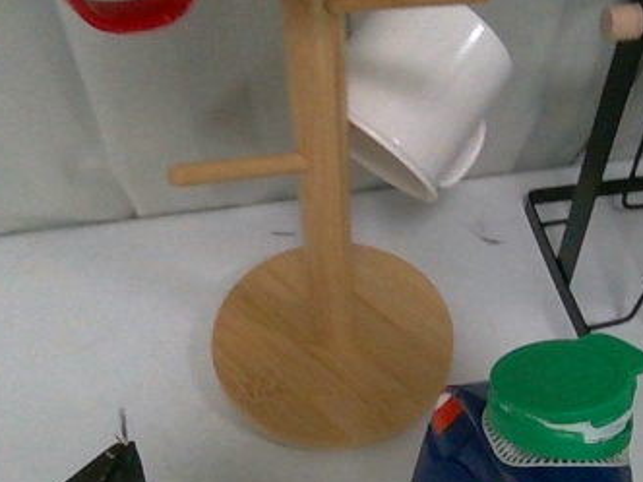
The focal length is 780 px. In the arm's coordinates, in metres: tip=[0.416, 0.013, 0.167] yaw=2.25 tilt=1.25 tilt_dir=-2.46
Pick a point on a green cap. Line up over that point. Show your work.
Green cap: pixel (566, 393)
Spot straight below the gripper: below the picture
Error right in the picture ≈ 0.031 m
Error up in the picture ≈ 0.038 m
Picture right, in the arm's axes = (cos(yaw), sin(yaw)) = (cos(2.25), sin(2.25)) = (-0.628, 0.778)
Picture up, in the arm's axes = (-sin(yaw), cos(yaw)) = (-0.778, -0.628)
Move = error right * picture right + error up * picture up = 0.031 * (-0.628, 0.778) + 0.038 * (-0.778, -0.628) = (-0.049, 0.000) m
Goal = tip + move = (0.416, 0.013) + (-0.049, 0.000) = (0.367, 0.013) m
Distance to move = sqrt((-0.049)^2 + 0.000^2) = 0.049 m
Lined up before moving (within 0.02 m)? 0.049 >= 0.02, so no
